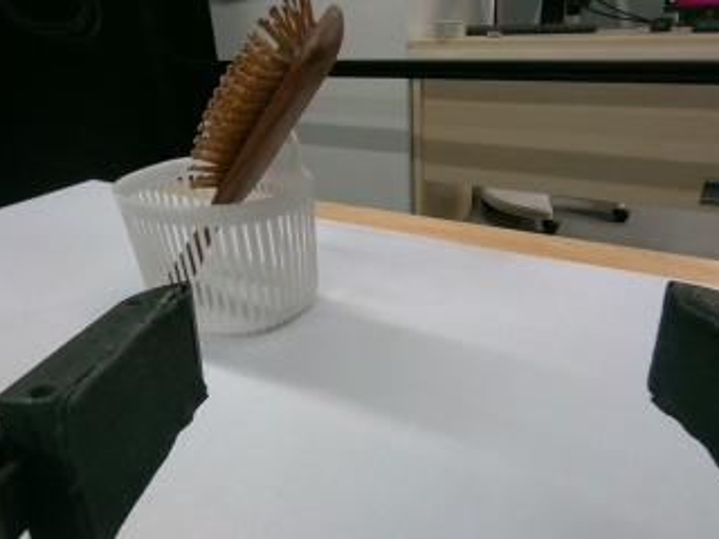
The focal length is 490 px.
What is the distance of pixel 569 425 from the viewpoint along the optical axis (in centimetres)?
23.9

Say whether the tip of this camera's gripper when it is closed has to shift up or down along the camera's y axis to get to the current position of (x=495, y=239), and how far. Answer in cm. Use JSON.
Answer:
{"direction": "up", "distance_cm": 3.8}

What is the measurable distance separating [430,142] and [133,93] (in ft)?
3.039

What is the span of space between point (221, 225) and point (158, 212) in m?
0.040

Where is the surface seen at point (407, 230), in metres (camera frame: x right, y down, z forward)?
(0.053, -0.042, 0.527)

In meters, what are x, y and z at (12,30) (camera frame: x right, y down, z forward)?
(-0.890, -0.616, 1.287)

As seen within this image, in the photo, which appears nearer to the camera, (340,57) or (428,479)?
(428,479)

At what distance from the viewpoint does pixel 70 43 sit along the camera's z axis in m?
1.399

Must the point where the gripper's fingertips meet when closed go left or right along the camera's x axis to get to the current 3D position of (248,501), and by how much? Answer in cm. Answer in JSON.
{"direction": "left", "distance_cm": 6.2}

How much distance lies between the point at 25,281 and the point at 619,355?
1.512 ft

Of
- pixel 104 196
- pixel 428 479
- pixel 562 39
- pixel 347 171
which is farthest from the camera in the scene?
pixel 347 171

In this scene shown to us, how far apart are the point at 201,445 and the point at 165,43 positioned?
1522 millimetres

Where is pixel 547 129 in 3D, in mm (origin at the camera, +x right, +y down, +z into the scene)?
(518, -387, 1320)

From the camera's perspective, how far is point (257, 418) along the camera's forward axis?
26.1 cm

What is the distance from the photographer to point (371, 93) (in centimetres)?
148.9

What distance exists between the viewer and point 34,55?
4.391ft

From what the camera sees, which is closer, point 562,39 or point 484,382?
point 484,382

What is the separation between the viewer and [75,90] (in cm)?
143.3

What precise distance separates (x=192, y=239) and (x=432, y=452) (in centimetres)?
18.0

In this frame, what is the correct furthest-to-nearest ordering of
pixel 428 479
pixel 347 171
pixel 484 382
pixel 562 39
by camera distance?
pixel 347 171
pixel 562 39
pixel 484 382
pixel 428 479

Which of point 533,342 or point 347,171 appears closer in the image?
point 533,342

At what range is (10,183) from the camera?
136.0 cm

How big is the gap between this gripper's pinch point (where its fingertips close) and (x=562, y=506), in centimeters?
14.8

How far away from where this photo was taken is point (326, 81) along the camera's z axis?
1.538 meters

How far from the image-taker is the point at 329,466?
23.0 cm

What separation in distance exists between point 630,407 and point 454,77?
963 millimetres

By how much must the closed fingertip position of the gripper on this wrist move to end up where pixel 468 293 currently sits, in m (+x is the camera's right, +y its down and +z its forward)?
(0.068, 0.011, 0.250)
